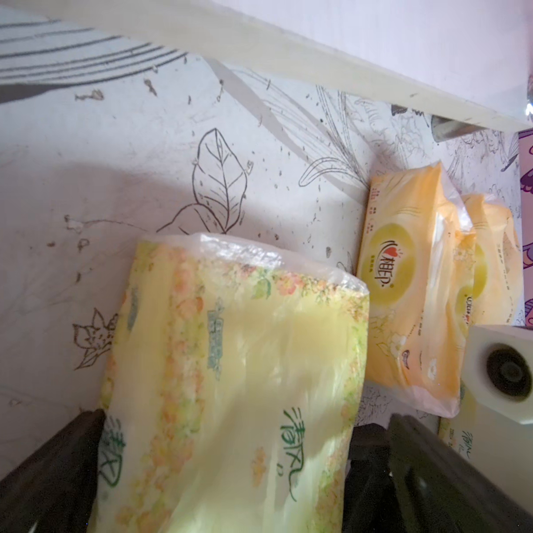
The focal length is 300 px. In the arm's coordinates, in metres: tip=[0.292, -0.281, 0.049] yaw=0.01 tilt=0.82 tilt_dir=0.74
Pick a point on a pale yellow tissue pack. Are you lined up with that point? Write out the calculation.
Pale yellow tissue pack: at (237, 345)
Going straight down, the gripper lands at: (249, 430)
Error right in the image ≈ -0.008 m
Error up in the image ≈ 0.026 m
Image right, in the arm's axes = (cos(yaw), sin(yaw)) = (cos(0.01), sin(0.01)) = (1.000, 0.010)
Image up, in the arm's axes = (-sin(yaw), cos(yaw)) = (-0.010, 1.000)
Move = error right × image right + error up × image up = -0.008 × (1.000, 0.010) + 0.026 × (-0.010, 1.000) = (-0.008, 0.026) m
Target = tip + move = (0.292, -0.281) + (-0.008, 0.026) = (0.284, -0.255) m
Distance to move = √((-0.008)² + 0.026²) = 0.027 m
Lined up (within 0.02 m)? 0.027 ≥ 0.02, so no
